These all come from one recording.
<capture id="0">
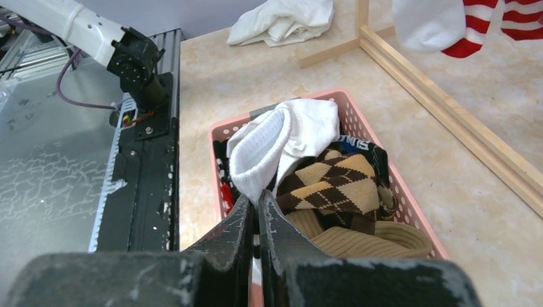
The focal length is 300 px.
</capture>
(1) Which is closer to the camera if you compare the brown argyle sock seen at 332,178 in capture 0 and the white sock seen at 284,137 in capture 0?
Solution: the white sock
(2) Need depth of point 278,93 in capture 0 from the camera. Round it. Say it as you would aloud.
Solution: fifty-eight centimetres
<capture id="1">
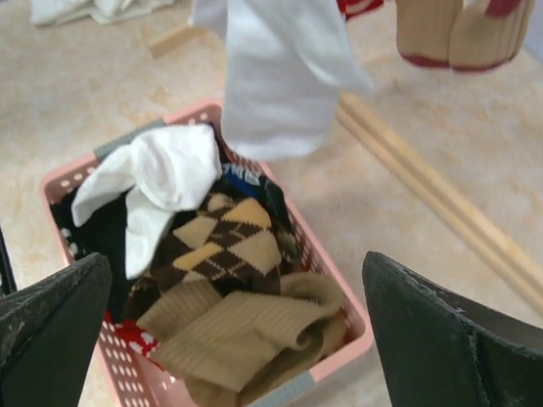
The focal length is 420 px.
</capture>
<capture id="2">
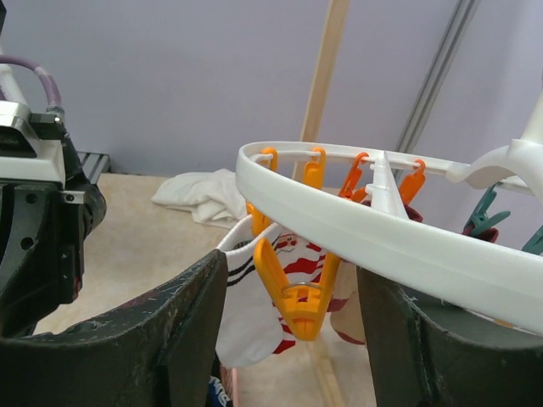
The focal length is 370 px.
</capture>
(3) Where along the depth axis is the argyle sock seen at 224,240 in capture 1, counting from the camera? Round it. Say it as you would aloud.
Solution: thirty-six centimetres
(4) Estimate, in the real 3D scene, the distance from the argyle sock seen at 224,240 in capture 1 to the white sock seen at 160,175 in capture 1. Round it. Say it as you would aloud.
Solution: nine centimetres
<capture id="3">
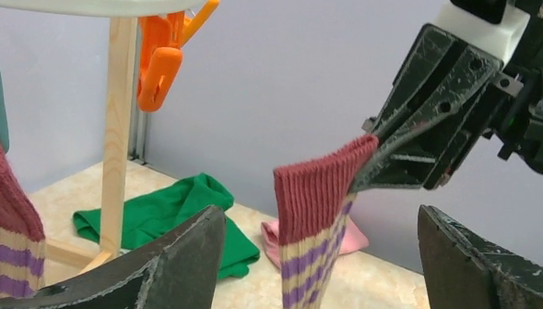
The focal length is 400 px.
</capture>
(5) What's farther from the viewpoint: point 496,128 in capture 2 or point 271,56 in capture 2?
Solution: point 271,56 in capture 2
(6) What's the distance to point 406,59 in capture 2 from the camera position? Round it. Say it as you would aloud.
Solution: seventy-nine centimetres
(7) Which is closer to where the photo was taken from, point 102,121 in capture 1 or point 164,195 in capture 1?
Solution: point 164,195 in capture 1
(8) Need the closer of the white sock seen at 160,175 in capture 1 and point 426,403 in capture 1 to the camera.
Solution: point 426,403 in capture 1
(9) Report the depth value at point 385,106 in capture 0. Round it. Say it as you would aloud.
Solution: fifty-one centimetres
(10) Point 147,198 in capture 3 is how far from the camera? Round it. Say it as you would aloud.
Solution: seventy-five centimetres
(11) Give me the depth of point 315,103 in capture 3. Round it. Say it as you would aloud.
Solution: seventy-eight centimetres
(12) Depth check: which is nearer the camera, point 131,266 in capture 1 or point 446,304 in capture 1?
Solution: point 446,304 in capture 1
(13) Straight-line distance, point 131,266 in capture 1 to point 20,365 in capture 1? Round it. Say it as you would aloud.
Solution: thirty-one centimetres
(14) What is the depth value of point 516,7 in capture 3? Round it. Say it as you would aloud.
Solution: twenty-four centimetres
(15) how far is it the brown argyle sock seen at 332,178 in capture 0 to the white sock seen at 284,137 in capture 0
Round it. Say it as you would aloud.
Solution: eighteen centimetres
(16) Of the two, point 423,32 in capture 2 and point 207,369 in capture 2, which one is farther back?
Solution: point 423,32 in capture 2
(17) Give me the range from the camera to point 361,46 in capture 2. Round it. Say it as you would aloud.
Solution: seventy-seven centimetres
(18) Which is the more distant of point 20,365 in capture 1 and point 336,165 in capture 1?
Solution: point 336,165 in capture 1
